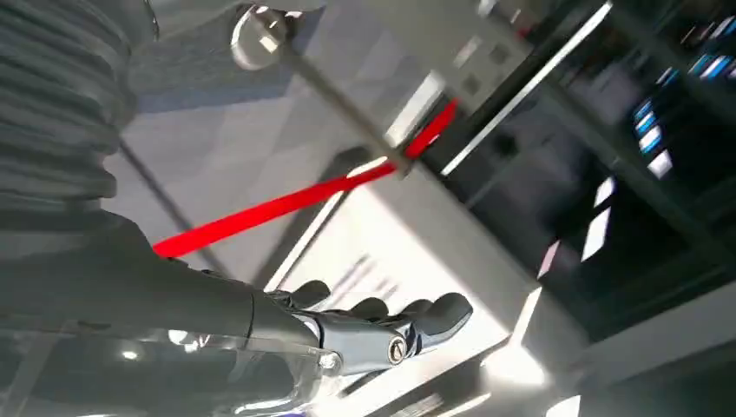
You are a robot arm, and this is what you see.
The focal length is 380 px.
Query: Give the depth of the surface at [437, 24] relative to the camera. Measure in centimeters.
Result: 105.6 centimeters
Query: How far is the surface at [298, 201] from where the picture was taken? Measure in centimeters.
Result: 106.7 centimeters
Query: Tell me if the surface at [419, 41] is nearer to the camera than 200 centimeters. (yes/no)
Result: yes
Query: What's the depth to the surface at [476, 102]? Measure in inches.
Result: 39.8 inches
